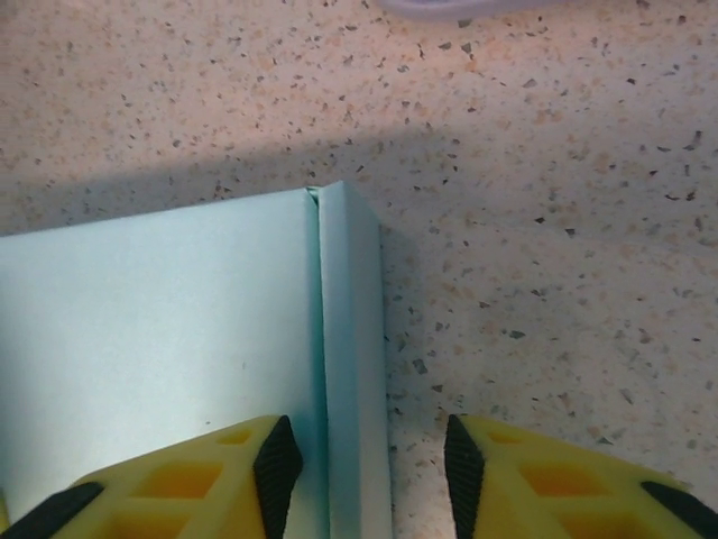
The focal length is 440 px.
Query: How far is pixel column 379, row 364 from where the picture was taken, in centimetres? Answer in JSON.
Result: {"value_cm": 12.2}
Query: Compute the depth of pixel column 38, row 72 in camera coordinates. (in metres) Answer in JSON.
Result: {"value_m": 0.195}
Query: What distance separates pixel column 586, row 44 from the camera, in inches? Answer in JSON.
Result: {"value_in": 4.8}
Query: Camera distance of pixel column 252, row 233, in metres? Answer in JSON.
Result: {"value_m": 0.104}
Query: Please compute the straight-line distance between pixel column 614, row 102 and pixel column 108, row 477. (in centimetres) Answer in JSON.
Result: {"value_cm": 14.2}
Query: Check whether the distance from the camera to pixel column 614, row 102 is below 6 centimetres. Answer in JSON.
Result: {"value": false}
